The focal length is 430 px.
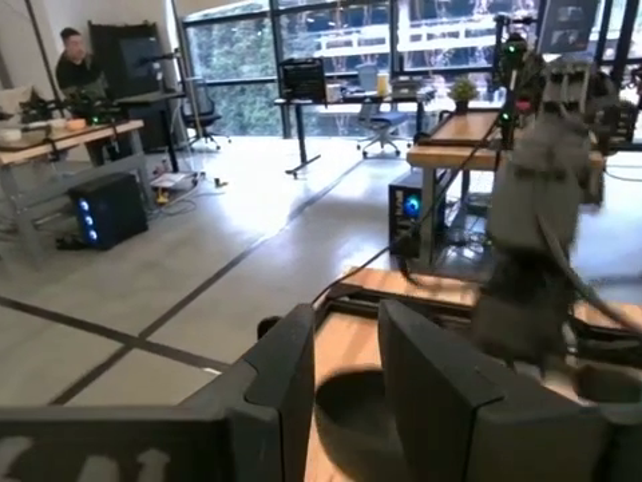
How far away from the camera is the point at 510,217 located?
12.41 inches

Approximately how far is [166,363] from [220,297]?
64.8 cm

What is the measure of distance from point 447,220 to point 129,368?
7.660 feet

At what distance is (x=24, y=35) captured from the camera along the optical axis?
4591mm

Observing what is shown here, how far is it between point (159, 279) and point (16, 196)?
1.434 meters

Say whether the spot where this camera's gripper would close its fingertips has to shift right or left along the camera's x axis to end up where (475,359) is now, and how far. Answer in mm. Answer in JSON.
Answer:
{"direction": "right", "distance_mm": 21}

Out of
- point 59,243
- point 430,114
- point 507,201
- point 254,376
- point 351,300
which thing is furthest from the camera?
point 430,114

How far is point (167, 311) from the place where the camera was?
2666mm

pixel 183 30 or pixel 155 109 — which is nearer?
pixel 155 109

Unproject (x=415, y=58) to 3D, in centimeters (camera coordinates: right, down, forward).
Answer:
(104.2, -202.9, 486.4)

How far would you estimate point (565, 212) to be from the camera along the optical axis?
1.001 ft

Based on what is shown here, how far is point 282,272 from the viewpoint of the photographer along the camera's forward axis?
3029mm

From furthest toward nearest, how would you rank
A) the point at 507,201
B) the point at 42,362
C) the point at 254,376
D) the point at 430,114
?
the point at 430,114, the point at 42,362, the point at 507,201, the point at 254,376

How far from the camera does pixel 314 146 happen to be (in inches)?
228.38

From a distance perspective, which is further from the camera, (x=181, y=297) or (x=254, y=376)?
(x=181, y=297)

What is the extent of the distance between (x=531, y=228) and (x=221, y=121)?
6.085 meters

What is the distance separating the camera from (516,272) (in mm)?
331

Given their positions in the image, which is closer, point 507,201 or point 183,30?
point 507,201

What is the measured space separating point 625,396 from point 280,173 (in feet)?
16.947

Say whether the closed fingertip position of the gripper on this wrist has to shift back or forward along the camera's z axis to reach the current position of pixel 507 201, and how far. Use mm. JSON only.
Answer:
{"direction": "forward", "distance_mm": 209}

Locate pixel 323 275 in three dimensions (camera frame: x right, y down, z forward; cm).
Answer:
(1.0, 23.4, 296.7)

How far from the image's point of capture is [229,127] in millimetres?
5968

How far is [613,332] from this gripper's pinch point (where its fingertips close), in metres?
0.810

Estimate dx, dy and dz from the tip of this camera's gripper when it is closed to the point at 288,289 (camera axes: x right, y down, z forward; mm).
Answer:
(-222, 297, 2700)

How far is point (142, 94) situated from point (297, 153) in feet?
6.720

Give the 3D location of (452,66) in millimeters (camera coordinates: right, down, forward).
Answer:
(1423, -1893, 4760)

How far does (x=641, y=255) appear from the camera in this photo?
2929 millimetres
